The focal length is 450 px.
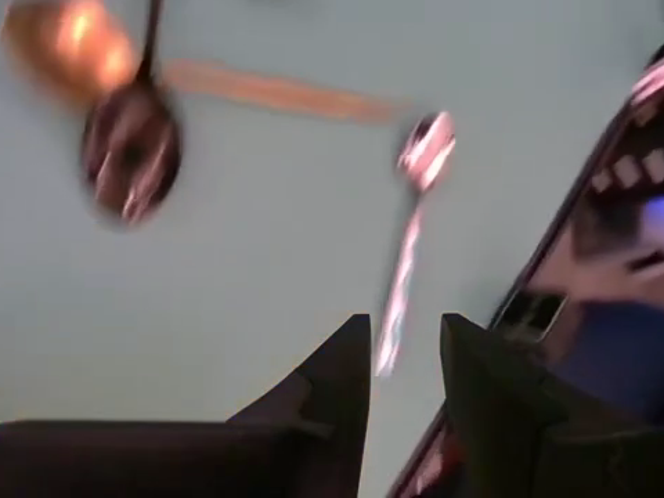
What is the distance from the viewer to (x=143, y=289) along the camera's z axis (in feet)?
0.75

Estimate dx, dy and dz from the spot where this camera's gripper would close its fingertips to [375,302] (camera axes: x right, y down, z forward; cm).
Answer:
(1.1, 1.5, 18.4)

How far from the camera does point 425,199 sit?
0.32 m

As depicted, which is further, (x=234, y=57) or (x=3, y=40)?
(x=234, y=57)

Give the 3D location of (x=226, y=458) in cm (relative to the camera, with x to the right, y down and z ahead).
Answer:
(-0.8, 1.7, 3.6)

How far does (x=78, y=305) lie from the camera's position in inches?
8.45

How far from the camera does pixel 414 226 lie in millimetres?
309

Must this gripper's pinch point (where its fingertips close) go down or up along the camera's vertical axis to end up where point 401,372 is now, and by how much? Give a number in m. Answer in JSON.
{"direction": "down", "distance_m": 0.063}

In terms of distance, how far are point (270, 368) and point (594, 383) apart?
0.47 meters

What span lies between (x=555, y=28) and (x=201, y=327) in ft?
1.30

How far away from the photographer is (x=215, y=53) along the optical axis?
250 mm

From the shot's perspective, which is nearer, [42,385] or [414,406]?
[42,385]

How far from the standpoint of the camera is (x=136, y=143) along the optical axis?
220mm

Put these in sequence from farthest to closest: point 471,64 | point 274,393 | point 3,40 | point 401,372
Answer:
1. point 471,64
2. point 401,372
3. point 3,40
4. point 274,393

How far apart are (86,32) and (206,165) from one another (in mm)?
77

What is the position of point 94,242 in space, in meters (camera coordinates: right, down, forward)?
(-0.112, -0.003, 0.219)

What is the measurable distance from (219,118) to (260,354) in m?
0.13

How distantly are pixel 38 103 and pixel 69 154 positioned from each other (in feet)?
0.08

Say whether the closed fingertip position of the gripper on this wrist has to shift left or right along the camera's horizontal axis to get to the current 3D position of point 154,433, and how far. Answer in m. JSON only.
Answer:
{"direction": "left", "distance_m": 0.032}

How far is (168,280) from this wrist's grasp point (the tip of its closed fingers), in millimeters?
161

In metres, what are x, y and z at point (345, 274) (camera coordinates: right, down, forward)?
(0.009, 0.016, 0.282)

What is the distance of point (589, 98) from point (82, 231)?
441 millimetres

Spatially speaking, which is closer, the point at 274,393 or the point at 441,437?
the point at 274,393

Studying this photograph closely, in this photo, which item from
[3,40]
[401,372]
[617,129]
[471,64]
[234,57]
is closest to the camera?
[3,40]

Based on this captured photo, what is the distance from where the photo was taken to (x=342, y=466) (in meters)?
0.06

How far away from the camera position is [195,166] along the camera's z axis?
0.24 meters

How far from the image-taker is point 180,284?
0.775 ft
